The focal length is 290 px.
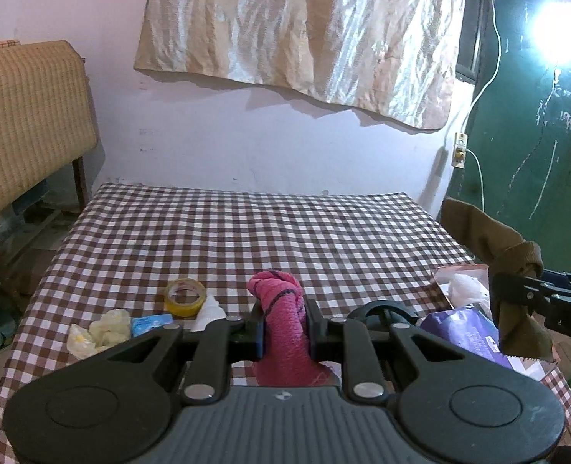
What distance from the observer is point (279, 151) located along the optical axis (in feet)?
3.416

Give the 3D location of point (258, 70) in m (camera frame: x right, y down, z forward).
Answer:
(-0.095, -0.552, 0.852)

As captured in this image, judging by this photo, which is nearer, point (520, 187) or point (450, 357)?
point (450, 357)

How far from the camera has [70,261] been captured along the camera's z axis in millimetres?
351

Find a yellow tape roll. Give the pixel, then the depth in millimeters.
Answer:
[185, 297], 353 millimeters

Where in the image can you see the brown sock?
(520, 258)

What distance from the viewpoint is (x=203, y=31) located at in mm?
728

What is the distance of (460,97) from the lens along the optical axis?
93.8 cm

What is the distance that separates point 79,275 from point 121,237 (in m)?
0.113

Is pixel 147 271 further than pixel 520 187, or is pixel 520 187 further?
pixel 520 187

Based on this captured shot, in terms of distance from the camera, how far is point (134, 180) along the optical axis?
1.026m

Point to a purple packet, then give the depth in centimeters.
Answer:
[463,334], 27.4 centimeters

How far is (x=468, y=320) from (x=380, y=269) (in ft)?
0.643

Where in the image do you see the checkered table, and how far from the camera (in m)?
(248, 232), 0.508 m

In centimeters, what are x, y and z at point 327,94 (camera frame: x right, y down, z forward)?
(14.7, -48.1, 90.6)

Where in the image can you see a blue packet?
[152, 324]

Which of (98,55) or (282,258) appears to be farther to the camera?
(98,55)

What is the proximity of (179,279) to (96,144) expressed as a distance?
761 millimetres

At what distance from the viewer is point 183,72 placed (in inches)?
33.14

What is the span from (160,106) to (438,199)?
1246 mm

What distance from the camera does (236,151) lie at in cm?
102.4

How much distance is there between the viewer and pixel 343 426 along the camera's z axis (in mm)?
46

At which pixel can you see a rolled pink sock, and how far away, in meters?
(281, 316), 0.114 meters
